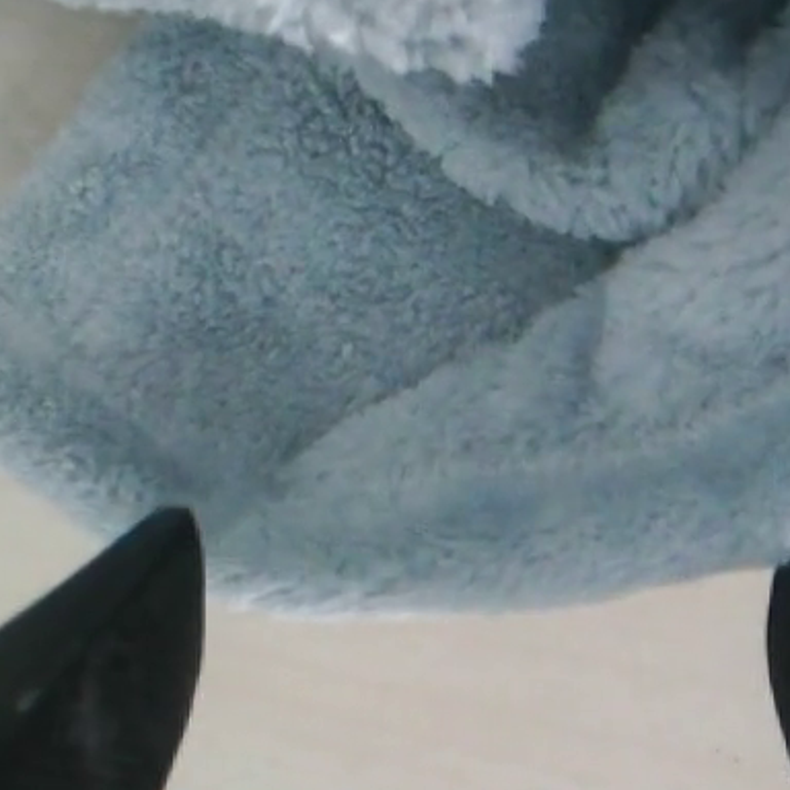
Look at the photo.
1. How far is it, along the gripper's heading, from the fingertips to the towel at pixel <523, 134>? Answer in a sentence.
Only counting the approach direction, the towel at pixel <523, 134> is forward of the fingertip plane by 3.0 centimeters.
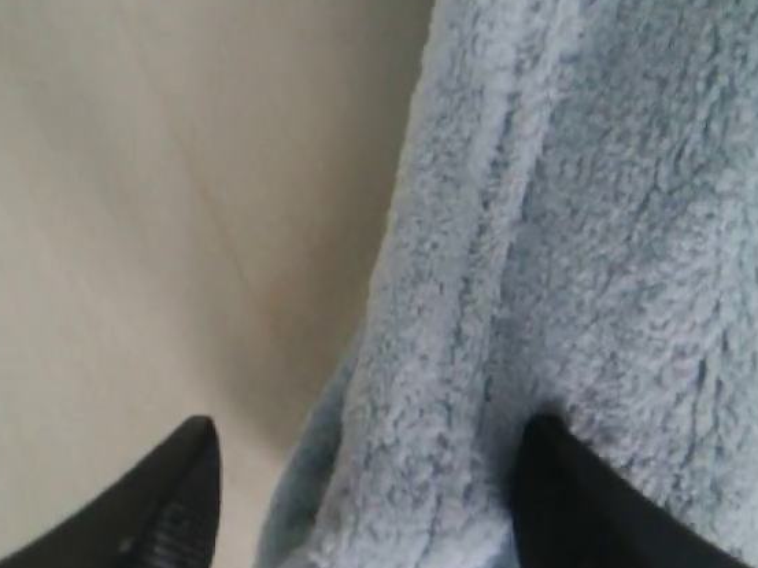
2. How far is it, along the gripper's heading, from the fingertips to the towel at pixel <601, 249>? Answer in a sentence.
Only counting the approach direction, the towel at pixel <601, 249> is forward of the fingertip plane by 0.6 centimeters.
